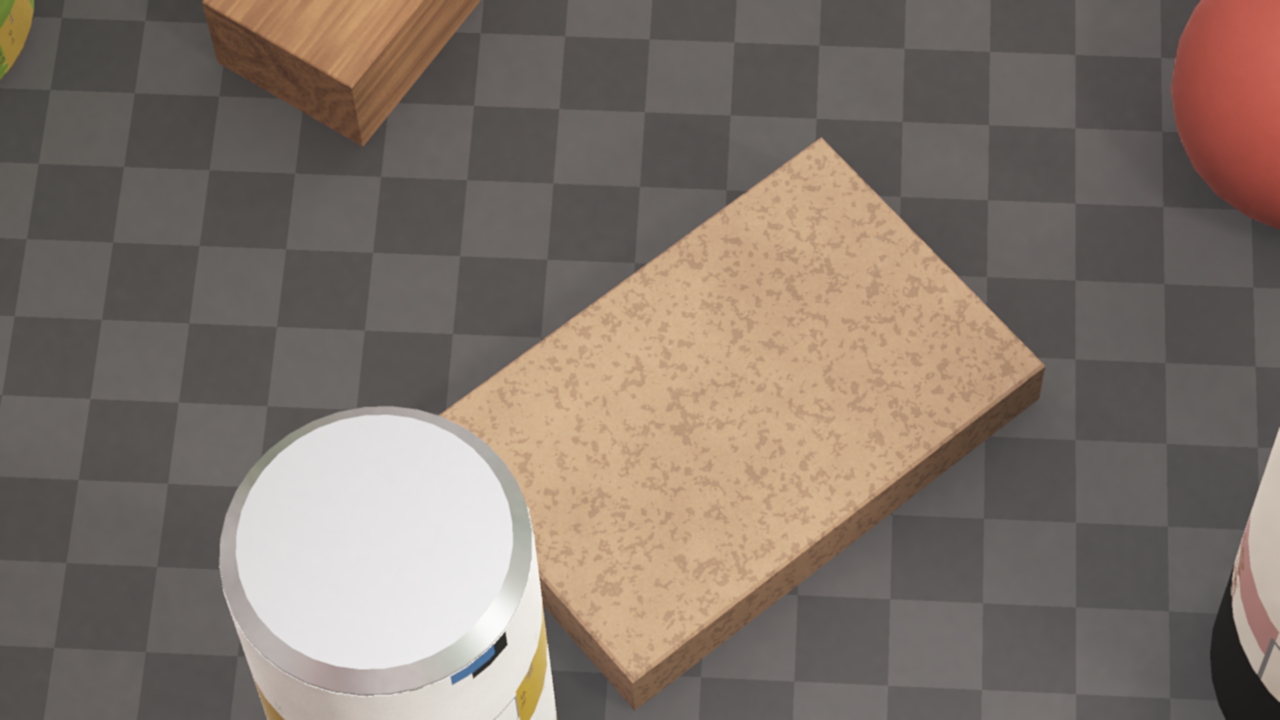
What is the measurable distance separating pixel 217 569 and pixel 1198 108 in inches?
10.58

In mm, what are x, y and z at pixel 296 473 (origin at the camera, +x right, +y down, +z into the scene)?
(-73, 24, 712)

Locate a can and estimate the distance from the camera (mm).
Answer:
[387,575], 701 mm

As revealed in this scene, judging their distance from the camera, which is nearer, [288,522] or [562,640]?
[288,522]

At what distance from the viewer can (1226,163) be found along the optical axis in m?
0.834

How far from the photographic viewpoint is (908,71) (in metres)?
0.896

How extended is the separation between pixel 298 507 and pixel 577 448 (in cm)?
13.1

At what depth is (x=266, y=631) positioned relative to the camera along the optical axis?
0.697 m

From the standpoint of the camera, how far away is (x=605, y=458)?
82.4 centimetres

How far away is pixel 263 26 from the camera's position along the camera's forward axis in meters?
0.871

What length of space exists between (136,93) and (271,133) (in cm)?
3.9

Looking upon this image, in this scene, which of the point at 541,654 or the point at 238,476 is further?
the point at 238,476

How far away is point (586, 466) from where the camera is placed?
0.824 m

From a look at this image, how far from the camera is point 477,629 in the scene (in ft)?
2.283

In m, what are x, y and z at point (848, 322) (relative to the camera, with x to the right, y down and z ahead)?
(0.052, -0.009, 0.840)

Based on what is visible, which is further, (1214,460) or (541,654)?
(1214,460)

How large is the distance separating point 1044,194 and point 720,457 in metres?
0.121

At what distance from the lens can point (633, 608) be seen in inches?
31.75
